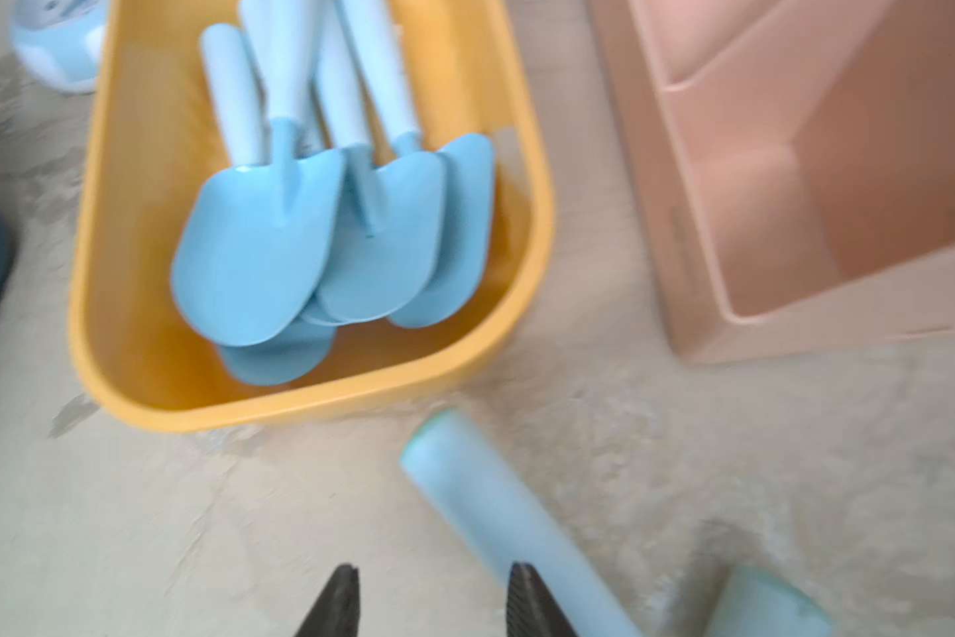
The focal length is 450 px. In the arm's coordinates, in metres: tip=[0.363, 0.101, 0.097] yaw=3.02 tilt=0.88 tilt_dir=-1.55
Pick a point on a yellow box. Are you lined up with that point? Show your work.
Yellow box: pixel (99, 227)
Spot straight below the gripper: (468, 580)
Error right in the image ≈ -0.129 m
Error up in the image ≈ 0.111 m
Image right, in the arm's axes = (cos(yaw), sin(yaw)) = (cos(3.02), sin(3.02)) = (-0.993, 0.121)
Image up, in the arm's axes = (-sin(yaw), cos(yaw)) = (-0.121, -0.993)
Move = error right · image right + error up · image up = -0.129 · (-0.993, 0.121) + 0.111 · (-0.121, -0.993) = (0.115, -0.126) m
Target = tip + move = (0.363, 0.101) + (0.115, -0.126) = (0.478, -0.025) m
Distance to move = √(0.115² + (-0.126)²) = 0.171 m
Lined up (within 0.02 m)? 0.171 ≥ 0.02, so no
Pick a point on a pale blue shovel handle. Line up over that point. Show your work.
Pale blue shovel handle: pixel (490, 504)
Spot straight below the gripper: (468, 580)
Error right in the image ≈ 0.011 m
Error up in the image ≈ 0.020 m
Image right, in the arm's axes = (cos(yaw), sin(yaw)) = (cos(3.02), sin(3.02)) = (-0.993, 0.121)
Image up, in the arm's axes = (-sin(yaw), cos(yaw)) = (-0.121, -0.993)
Move = error right · image right + error up · image up = 0.011 · (-0.993, 0.121) + 0.020 · (-0.121, -0.993) = (-0.013, -0.019) m
Target = tip + move = (0.363, 0.101) + (-0.013, -0.019) = (0.350, 0.082) m
Distance to move = √((-0.013)² + (-0.019)²) = 0.023 m
Lined up before the move (within 0.02 m)? 0.023 ≥ 0.02, so no
